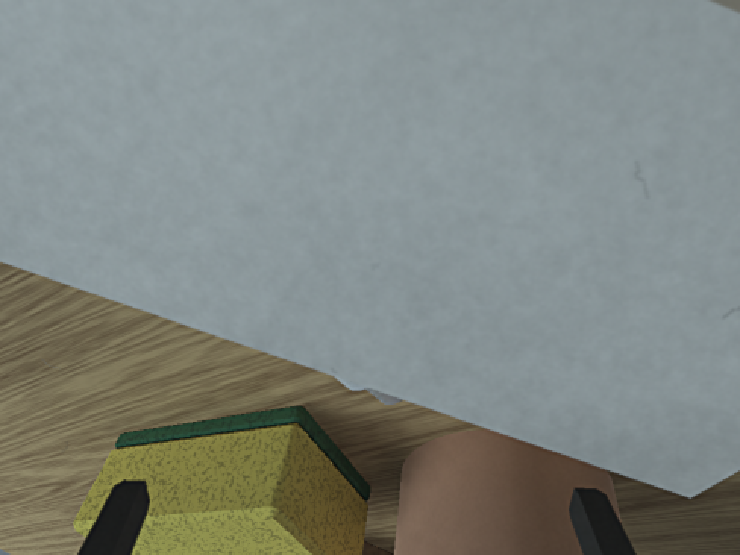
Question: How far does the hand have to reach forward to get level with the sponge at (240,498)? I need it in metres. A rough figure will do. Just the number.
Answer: 0.04

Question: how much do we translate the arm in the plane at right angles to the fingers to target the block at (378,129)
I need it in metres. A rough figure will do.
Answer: right 0.00 and up 0.07

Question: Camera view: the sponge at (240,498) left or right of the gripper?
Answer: left

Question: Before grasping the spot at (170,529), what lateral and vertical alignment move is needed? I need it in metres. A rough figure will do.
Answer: left 0.06 and down 0.08

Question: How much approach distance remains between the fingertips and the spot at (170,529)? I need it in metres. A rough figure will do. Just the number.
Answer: 0.05

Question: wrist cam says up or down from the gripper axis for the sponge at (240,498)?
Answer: down

